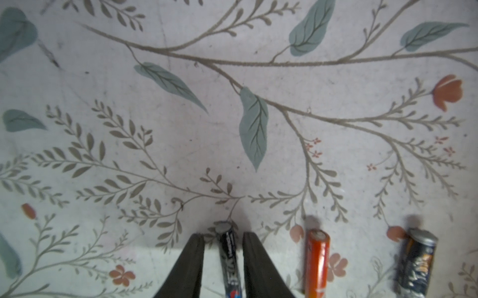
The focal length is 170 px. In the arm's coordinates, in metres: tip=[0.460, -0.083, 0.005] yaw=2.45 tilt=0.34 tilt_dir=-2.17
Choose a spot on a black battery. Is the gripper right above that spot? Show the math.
Black battery: pixel (228, 255)
Spot straight below the gripper: (227, 241)
Gap right in the image ≈ 0.000 m
Gap up in the image ≈ -0.004 m
Image right, in the arm's axes = (cos(yaw), sin(yaw)) = (cos(2.45), sin(2.45)) = (-0.770, 0.638)
Image up, in the arm's axes = (-sin(yaw), cos(yaw)) = (-0.638, -0.770)
Move = gap right · image right + gap up · image up = 0.000 · (-0.770, 0.638) + (-0.004) · (-0.638, -0.770) = (0.003, 0.003) m
Goal = tip + move = (0.460, -0.083) + (0.003, 0.003) = (0.463, -0.080) m
Distance to move = √(0.003² + 0.003²) = 0.004 m
Lined up (within 0.02 m)? 0.004 < 0.02, so yes
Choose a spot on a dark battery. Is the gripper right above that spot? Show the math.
Dark battery: pixel (417, 260)
Spot straight below the gripper: (227, 241)
Gap right in the image ≈ 0.104 m
Gap up in the image ≈ -0.008 m
Image right, in the arm's axes = (cos(yaw), sin(yaw)) = (cos(2.45), sin(2.45)) = (-0.770, 0.638)
Image up, in the arm's axes = (-sin(yaw), cos(yaw)) = (-0.638, -0.770)
Move = gap right · image right + gap up · image up = 0.104 · (-0.770, 0.638) + (-0.008) · (-0.638, -0.770) = (-0.075, 0.073) m
Goal = tip + move = (0.460, -0.083) + (-0.075, 0.073) = (0.385, -0.010) m
Distance to move = √((-0.075)² + 0.073²) = 0.105 m
Lined up (within 0.02 m)? 0.105 ≥ 0.02, so no
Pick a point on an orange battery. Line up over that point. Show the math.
Orange battery: pixel (316, 260)
Spot straight below the gripper: (227, 241)
Gap right in the image ≈ 0.048 m
Gap up in the image ≈ -0.007 m
Image right, in the arm's axes = (cos(yaw), sin(yaw)) = (cos(2.45), sin(2.45)) = (-0.770, 0.638)
Image up, in the arm's axes = (-sin(yaw), cos(yaw)) = (-0.638, -0.770)
Move = gap right · image right + gap up · image up = 0.048 · (-0.770, 0.638) + (-0.007) · (-0.638, -0.770) = (-0.032, 0.036) m
Goal = tip + move = (0.460, -0.083) + (-0.032, 0.036) = (0.428, -0.047) m
Distance to move = √((-0.032)² + 0.036²) = 0.048 m
Lined up before moving (within 0.02 m)? 0.048 ≥ 0.02, so no
